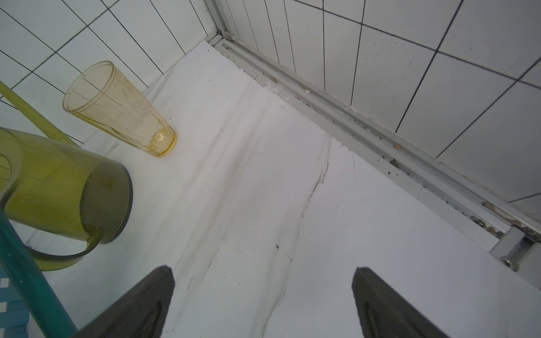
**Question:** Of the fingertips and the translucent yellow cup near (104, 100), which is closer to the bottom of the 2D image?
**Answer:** The fingertips are nearer the bottom of the 2D image than the translucent yellow cup near (104, 100).

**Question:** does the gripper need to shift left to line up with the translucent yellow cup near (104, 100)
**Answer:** yes

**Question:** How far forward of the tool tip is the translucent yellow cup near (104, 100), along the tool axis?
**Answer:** Moving straight along its axis, the tool tip reaches the level of the translucent yellow cup near (104, 100) after 18 centimetres.

